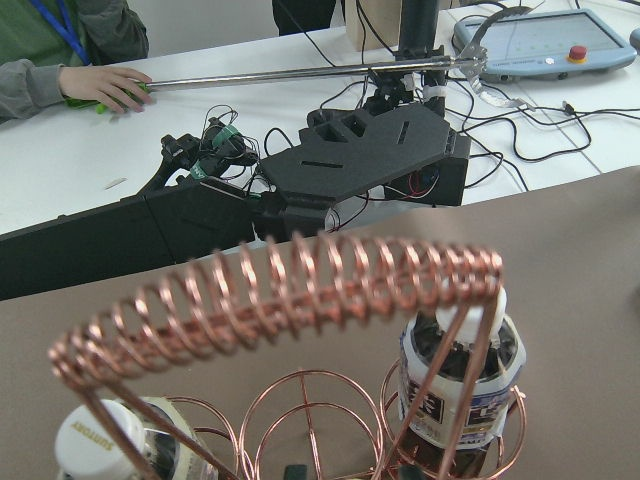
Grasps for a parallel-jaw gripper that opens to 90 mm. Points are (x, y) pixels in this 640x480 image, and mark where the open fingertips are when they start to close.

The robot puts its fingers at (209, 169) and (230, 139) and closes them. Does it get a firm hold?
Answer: Yes

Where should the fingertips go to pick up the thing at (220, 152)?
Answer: [[202, 166], [239, 142]]

